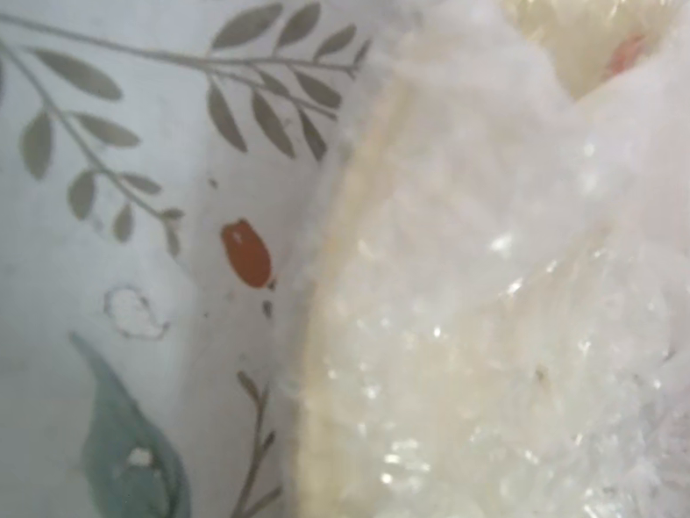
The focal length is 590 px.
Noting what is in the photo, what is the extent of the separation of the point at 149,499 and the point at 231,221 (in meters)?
0.035

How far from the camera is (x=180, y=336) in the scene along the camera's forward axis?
0.255 ft

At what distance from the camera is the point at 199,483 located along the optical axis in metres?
0.078

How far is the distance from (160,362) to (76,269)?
0.014 m

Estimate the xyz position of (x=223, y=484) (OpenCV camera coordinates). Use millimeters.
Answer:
(-17, 29, 80)

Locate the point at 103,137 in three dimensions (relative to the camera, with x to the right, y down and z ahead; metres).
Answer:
(-0.028, -0.013, 0.074)

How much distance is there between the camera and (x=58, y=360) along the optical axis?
2.75 inches

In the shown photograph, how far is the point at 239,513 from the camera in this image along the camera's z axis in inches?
3.20

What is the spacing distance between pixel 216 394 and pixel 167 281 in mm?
15

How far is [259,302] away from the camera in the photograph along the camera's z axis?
0.084 metres

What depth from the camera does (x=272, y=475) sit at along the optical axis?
0.083 m

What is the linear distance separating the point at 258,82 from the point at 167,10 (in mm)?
13

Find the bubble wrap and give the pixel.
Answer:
(514, 319)

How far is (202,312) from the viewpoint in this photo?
0.080m

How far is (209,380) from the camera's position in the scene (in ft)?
0.261
